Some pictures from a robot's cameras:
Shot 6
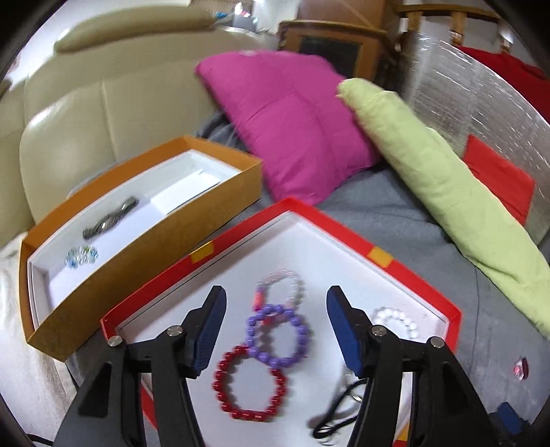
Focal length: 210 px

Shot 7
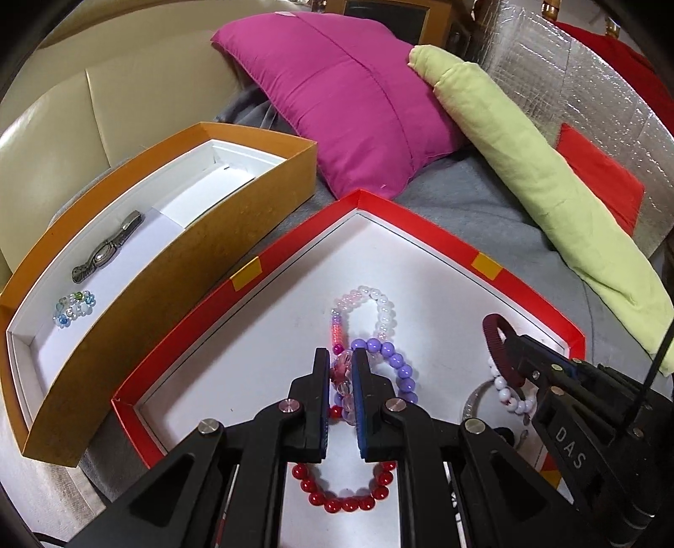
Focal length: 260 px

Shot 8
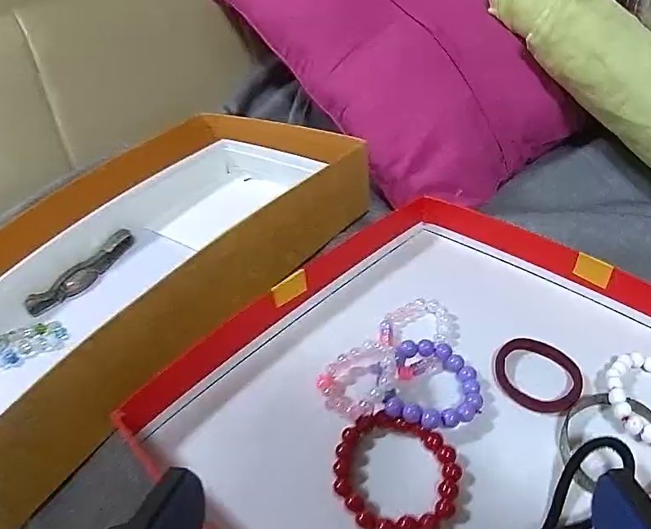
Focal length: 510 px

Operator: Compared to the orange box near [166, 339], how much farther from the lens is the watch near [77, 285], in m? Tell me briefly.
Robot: 0.076 meters.
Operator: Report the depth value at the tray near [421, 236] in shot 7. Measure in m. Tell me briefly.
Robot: 0.222 meters, roughly.
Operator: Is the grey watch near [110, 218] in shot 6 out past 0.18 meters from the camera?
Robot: Yep
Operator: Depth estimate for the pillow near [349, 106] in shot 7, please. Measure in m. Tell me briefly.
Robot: Roughly 0.236 meters from the viewpoint.
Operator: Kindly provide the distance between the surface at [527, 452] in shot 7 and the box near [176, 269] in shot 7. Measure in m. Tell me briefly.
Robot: About 0.279 meters, straight-line.
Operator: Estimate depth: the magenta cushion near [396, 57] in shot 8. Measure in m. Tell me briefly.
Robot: Maybe 0.417 meters.
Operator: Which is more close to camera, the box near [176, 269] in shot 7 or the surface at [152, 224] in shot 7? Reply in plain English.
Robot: The box near [176, 269] in shot 7, by the look of it.
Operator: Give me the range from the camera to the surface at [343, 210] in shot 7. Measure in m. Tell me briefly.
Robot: About 0.229 meters.
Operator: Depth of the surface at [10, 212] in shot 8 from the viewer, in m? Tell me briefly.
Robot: Estimated at 0.360 meters.
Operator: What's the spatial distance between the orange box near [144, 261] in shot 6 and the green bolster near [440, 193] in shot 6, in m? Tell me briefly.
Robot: Just about 0.435 meters.
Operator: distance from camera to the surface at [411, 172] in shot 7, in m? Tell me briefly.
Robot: 0.298 meters or so.
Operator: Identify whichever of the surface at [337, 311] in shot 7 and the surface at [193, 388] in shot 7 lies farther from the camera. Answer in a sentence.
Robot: The surface at [337, 311] in shot 7 is farther.
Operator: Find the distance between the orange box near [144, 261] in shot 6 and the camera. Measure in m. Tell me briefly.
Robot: Depth: 0.181 meters.
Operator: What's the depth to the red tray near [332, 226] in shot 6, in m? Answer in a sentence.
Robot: That's 0.247 meters.
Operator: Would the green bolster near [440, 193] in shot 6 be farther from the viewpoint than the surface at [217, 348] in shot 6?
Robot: Yep
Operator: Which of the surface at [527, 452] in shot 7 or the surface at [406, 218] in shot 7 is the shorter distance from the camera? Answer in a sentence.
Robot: It's the surface at [527, 452] in shot 7.
